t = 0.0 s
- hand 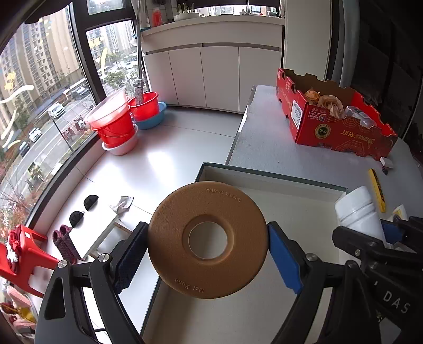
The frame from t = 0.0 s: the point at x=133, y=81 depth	1.255 m
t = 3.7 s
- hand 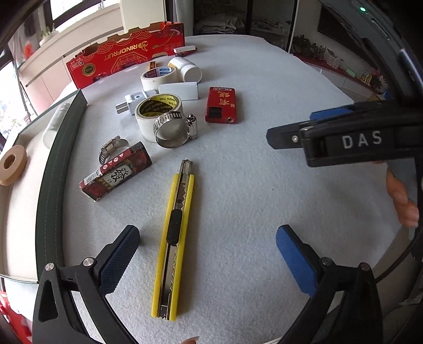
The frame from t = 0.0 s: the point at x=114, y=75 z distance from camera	1.039 m
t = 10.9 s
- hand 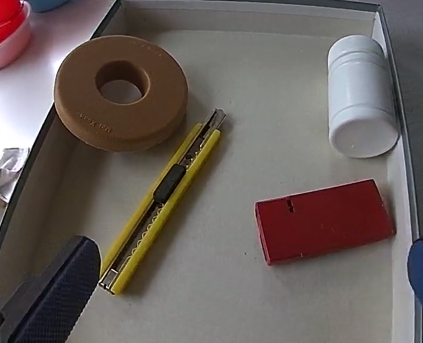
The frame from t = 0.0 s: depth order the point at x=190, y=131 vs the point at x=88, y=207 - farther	the point at x=190, y=131
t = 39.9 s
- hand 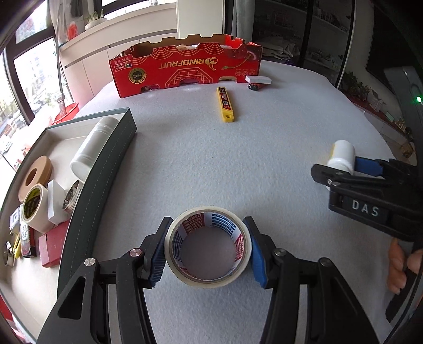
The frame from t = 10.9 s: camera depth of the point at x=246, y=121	0.230 m
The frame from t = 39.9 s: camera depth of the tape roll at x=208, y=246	0.116 m
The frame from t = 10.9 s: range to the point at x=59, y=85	0.203 m
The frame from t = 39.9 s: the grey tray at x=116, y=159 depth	0.153 m
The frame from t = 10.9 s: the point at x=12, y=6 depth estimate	1.063 m
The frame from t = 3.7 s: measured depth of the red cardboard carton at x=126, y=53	0.253 m
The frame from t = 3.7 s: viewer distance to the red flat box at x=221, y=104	0.170 m
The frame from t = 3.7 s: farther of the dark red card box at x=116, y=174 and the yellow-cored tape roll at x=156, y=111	the yellow-cored tape roll
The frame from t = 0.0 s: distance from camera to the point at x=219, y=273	0.091 m
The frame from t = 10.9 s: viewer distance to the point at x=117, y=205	0.212 m
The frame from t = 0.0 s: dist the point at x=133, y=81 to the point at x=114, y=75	0.244 m
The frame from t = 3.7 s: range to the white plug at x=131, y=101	0.168 m
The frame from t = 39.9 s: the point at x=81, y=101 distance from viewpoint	1.098 m
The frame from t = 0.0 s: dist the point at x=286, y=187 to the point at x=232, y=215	0.126 m
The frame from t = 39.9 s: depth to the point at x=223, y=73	0.269 m
